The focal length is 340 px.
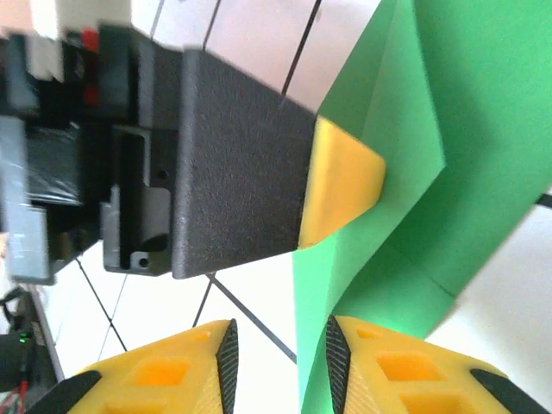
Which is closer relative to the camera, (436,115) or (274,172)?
(274,172)

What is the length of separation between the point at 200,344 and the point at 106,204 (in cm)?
4.5

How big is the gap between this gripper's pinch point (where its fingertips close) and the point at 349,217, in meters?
0.039

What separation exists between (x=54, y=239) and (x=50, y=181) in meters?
0.016

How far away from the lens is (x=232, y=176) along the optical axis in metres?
0.085

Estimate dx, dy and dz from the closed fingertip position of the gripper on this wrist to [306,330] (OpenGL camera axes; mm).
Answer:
(12, -19, -57)

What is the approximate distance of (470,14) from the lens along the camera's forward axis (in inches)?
4.87

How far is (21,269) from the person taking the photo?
8.1 centimetres

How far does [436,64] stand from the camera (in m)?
0.129

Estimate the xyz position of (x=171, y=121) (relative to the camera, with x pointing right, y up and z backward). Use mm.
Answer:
(-27, 23, -86)

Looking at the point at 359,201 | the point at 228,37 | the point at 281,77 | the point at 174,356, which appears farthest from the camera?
the point at 228,37

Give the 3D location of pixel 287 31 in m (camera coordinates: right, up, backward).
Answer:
(0.007, 0.100, -0.189)

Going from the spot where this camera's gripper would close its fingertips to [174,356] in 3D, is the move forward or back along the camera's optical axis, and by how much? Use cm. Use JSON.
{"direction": "back", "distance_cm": 2.2}

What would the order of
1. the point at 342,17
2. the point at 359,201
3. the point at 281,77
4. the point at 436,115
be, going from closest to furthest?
the point at 359,201 < the point at 436,115 < the point at 342,17 < the point at 281,77

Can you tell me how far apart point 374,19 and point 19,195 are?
0.151 m

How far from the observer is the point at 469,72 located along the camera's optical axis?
0.121m

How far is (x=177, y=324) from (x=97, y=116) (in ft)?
0.543

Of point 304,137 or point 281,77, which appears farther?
point 281,77

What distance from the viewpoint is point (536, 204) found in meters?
0.103

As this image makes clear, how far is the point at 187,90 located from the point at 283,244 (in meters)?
0.045

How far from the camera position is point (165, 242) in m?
0.097

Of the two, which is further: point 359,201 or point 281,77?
point 281,77

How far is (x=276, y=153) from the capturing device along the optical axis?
3.31 inches

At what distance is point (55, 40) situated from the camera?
0.247ft

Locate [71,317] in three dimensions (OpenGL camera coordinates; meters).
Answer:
(-0.213, -0.111, -0.351)

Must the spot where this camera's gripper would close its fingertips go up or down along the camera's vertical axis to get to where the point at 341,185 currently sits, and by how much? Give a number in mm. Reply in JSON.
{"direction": "up", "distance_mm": 41}

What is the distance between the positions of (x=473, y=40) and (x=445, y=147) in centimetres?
4.0
